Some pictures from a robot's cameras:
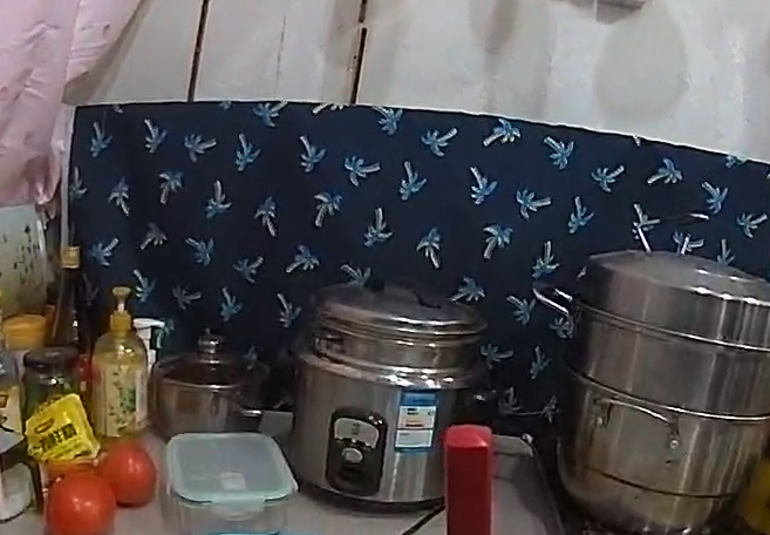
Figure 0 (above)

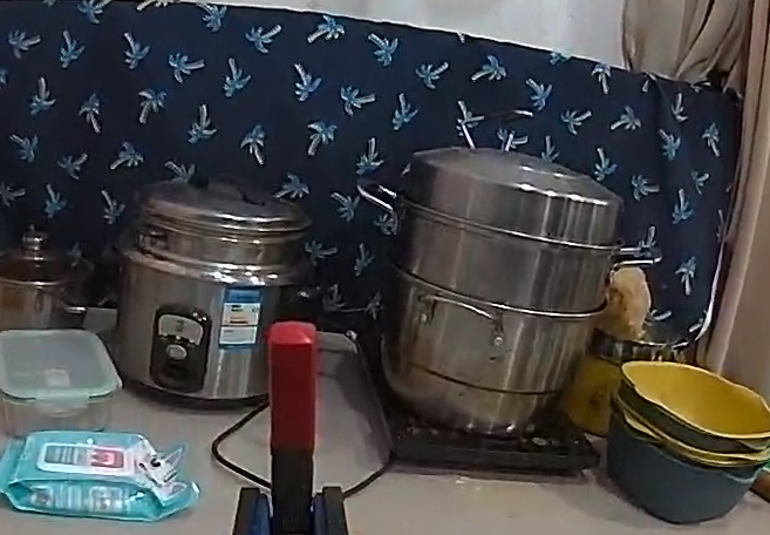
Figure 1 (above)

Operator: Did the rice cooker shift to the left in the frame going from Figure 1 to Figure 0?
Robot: No.
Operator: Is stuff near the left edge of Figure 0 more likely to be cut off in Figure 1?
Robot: Yes.
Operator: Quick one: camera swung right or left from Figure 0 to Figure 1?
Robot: Right.
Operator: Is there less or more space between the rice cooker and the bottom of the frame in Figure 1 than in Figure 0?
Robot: More.
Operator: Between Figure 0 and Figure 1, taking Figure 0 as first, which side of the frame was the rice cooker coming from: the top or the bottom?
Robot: The bottom.
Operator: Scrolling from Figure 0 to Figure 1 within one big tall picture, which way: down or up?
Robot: Down.
